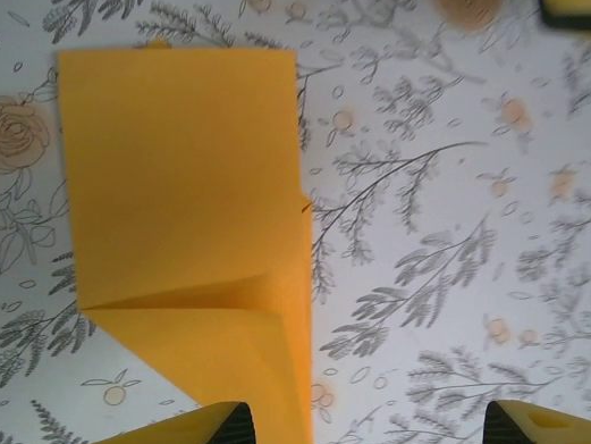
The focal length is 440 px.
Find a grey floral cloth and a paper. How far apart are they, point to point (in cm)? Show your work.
Grey floral cloth: pixel (511, 176), depth ≈ 23.7 cm
Paper: pixel (191, 212), depth ≈ 19.3 cm
Difference in the image plane ≈ 15.7 cm
Depth difference = 23.7 - 19.3 = 4.4 cm
Total distance = √(difference in the image plane² + depth difference²) = √(15.7² + 4.4²) = 16.3 cm
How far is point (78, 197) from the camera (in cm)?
18.4
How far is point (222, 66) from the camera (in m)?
0.195
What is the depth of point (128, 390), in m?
0.191
